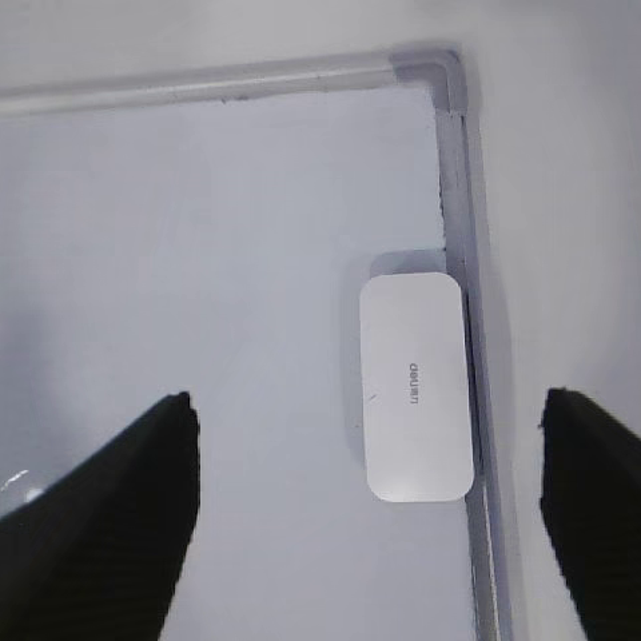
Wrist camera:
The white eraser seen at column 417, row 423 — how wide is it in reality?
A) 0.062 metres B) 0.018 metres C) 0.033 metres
A
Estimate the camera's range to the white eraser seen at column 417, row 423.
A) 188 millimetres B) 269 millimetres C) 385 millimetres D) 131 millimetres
C
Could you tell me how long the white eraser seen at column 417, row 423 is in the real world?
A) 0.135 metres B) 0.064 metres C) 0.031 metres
A
